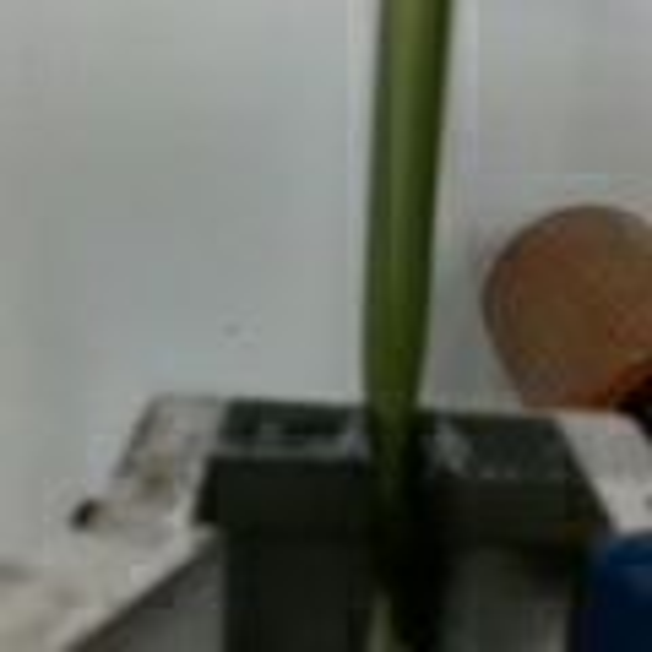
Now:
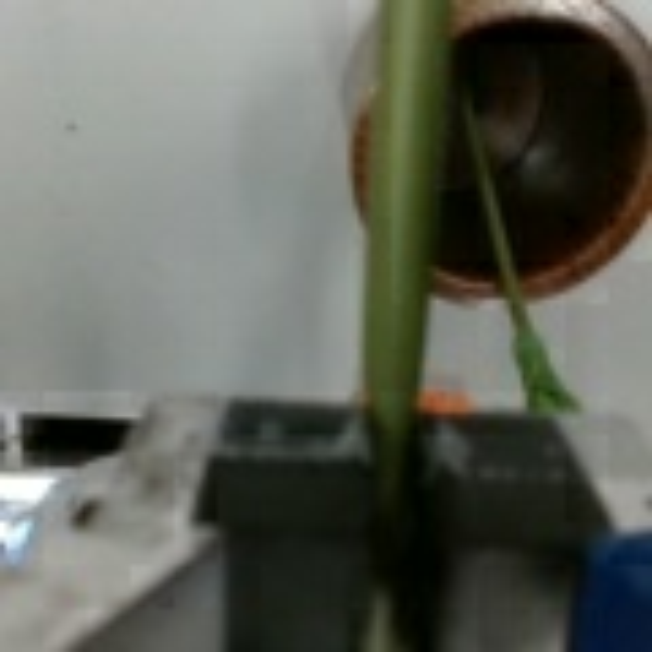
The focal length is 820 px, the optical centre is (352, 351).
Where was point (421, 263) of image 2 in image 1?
on the gripper
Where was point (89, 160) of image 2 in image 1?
[245, 356]
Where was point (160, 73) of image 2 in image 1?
[316, 283]
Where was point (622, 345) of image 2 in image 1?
out of view
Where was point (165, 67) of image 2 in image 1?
[321, 279]
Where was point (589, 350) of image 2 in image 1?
out of view
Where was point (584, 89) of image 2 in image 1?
out of view
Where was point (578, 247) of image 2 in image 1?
out of view
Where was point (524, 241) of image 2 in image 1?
out of view
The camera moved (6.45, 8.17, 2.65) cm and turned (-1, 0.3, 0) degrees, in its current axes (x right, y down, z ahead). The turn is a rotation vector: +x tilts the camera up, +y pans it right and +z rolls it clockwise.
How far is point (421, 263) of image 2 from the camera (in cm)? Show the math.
Same point in image 1: it moves with the camera, so can't triangulate
Depth by eye ≈ 6.7 cm
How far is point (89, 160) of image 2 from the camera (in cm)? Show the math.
Same point in image 1: (245, 356)
Lens distortion: small
With the camera's turn undone = (245, 356) rotated by (1, -0.3, 0) degrees = (241, 342)
Disparity in y = 342 - 160 = 182 px
Pixels from centre = 342 - 351 = -9 px
Depth = (focal length × move down - pixels from centre × move ahead) / disparity = (820 × 8.17 - (-9) × 2.65) / 182 = (6699.4 - (-23.85)) / 182 = 6723.25 / 182 = 36.9 cm
